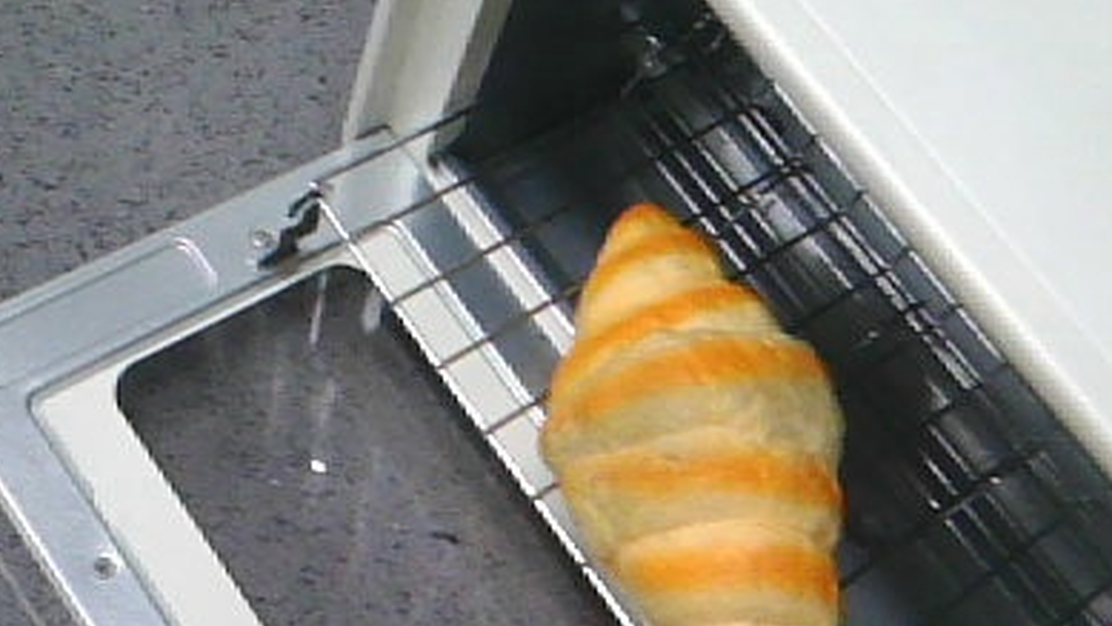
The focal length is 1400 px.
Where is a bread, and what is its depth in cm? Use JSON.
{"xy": [690, 435], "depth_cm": 35.1}
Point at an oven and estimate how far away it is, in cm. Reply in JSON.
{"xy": [1047, 92], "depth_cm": 31.6}
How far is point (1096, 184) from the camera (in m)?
0.307
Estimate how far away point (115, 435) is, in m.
0.393
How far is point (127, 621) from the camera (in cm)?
37.1
